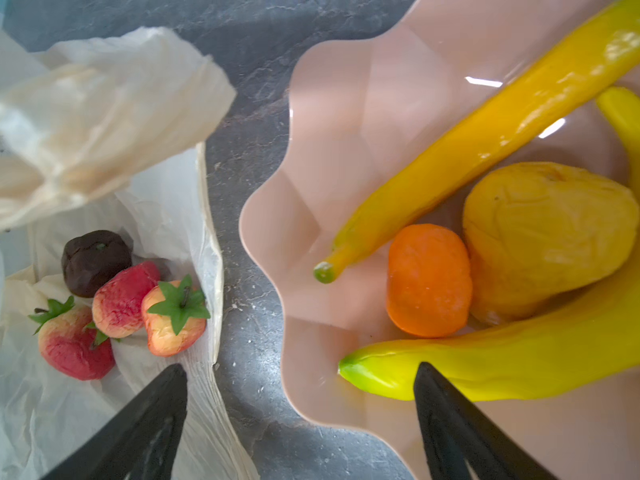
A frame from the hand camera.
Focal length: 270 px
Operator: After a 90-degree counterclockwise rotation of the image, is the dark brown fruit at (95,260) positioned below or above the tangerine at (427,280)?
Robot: below
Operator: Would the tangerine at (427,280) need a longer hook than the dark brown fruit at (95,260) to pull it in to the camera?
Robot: no
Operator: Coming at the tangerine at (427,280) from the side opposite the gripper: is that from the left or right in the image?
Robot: right
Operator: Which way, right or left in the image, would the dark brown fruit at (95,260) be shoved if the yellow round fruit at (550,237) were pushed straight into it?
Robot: left
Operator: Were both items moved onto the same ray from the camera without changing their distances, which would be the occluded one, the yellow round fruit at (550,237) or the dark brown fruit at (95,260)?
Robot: the dark brown fruit
